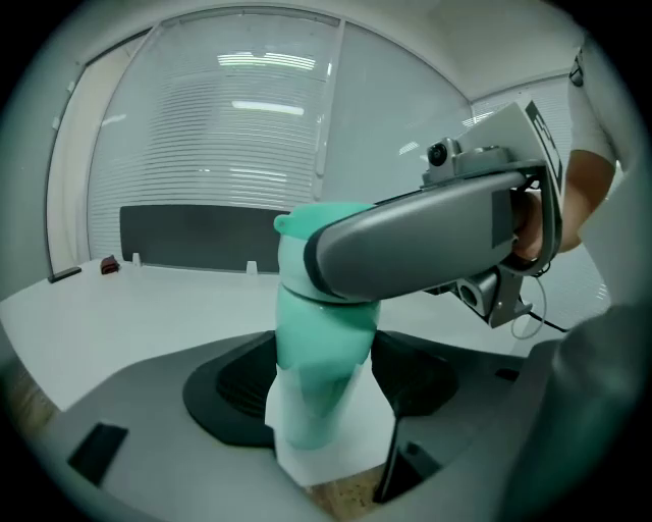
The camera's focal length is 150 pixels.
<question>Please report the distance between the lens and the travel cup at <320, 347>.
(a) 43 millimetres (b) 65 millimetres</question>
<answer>(b)</answer>
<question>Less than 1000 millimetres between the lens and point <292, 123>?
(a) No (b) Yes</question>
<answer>(b)</answer>
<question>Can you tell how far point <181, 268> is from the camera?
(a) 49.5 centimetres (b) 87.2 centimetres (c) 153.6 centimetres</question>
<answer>(a)</answer>
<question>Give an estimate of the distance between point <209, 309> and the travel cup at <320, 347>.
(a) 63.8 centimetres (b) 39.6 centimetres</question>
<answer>(b)</answer>
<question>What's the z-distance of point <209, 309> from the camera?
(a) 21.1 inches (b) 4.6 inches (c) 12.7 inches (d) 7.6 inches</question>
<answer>(c)</answer>
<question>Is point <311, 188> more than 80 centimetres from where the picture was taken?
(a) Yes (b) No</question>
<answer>(b)</answer>
